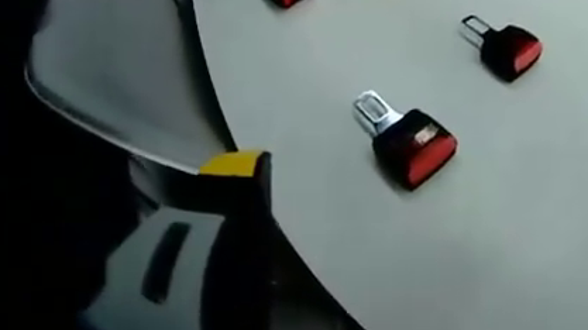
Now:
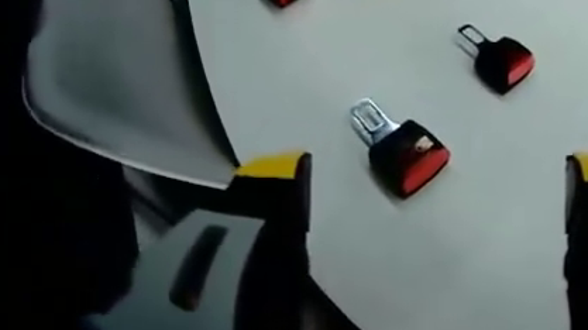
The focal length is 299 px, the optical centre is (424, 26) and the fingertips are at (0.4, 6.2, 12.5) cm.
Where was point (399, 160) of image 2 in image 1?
[404, 151]
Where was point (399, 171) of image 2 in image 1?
[404, 162]
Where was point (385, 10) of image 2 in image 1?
[388, 6]
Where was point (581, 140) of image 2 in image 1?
out of view
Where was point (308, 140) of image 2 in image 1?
[310, 132]
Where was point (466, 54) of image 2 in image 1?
[470, 44]
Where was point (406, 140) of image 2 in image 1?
[411, 130]
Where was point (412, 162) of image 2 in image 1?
[418, 152]
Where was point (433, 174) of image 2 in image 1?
[440, 164]
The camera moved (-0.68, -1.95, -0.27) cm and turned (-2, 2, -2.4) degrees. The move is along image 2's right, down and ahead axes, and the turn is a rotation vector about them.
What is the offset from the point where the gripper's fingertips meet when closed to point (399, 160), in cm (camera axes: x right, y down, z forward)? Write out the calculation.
Match in image 1: (404, 151)
Lens distortion: too large to triangulate
Depth by eye ≈ 20.1 cm
Right of the camera ≈ -1.8 cm
Down from the camera ≈ 9.7 cm
From the fingertips = (right, down, depth) − fingertips = (-1.8, 9.7, 20.1) − (0.4, 6.2, 12.5) = (-2.2, 3.5, 7.6) cm
Is that point where the fingertips would close? no
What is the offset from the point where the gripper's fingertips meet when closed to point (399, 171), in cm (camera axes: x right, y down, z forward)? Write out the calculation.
Match in image 1: (404, 162)
Lens distortion: too large to triangulate
Depth by eye ≈ 19.5 cm
Right of the camera ≈ -1.8 cm
Down from the camera ≈ 10.3 cm
From the fingertips = (right, down, depth) − fingertips = (-1.8, 10.3, 19.5) − (0.4, 6.2, 12.5) = (-2.2, 4.1, 7.0) cm
Is that point where the fingertips would close? no
